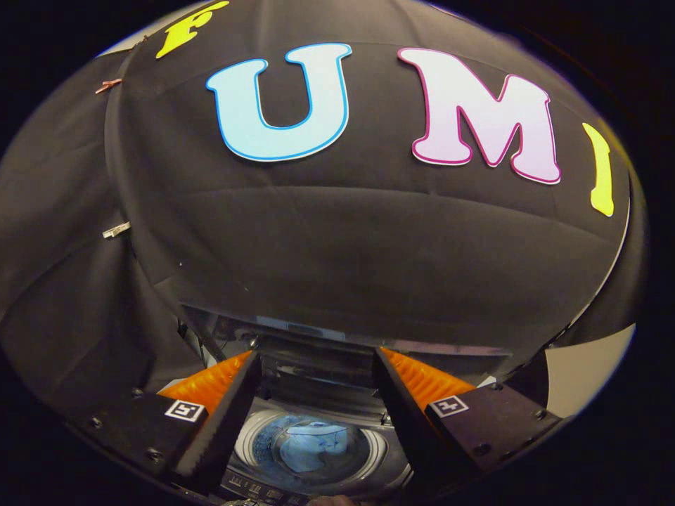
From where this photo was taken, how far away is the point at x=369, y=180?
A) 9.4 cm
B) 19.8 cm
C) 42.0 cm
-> C
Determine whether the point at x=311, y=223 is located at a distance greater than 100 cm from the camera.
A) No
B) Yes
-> A
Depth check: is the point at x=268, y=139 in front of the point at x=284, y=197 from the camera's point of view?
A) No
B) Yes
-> B
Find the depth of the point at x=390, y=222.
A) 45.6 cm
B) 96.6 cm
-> A
